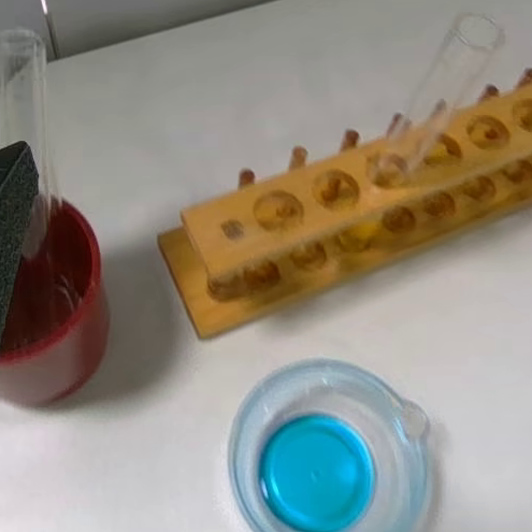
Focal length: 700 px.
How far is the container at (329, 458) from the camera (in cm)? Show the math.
True span ≈ 10.2 cm
Edge pixels: (229, 457), (429, 457)
Span in pixels = 429 − 229 = 200 px
Depth = focal length × true span ÷ span in pixels = 700 × 10.2 ÷ 200 = 35.7 cm
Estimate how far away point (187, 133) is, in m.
0.450
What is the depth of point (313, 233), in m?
0.317
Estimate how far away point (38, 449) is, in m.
0.343
